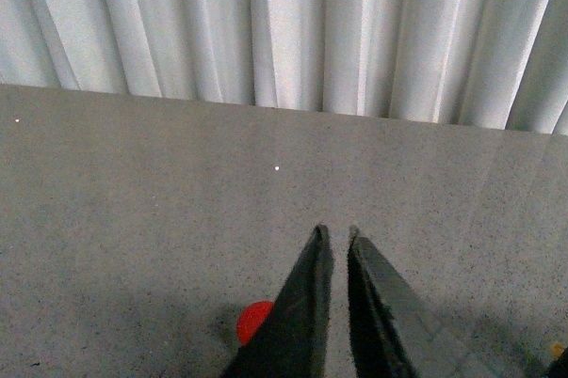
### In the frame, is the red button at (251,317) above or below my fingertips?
Below

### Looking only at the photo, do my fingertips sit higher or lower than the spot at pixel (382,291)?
Higher

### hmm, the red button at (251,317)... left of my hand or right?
Left

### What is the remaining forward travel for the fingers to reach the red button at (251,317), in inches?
3.8 inches

